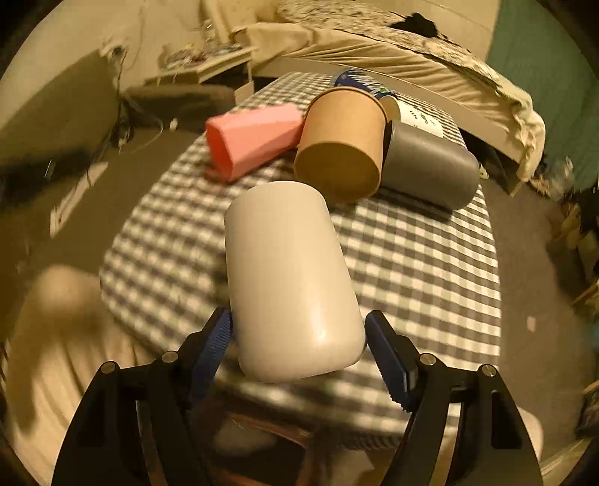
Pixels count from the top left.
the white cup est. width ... 6.2 centimeters
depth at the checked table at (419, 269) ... 17.7 centimeters
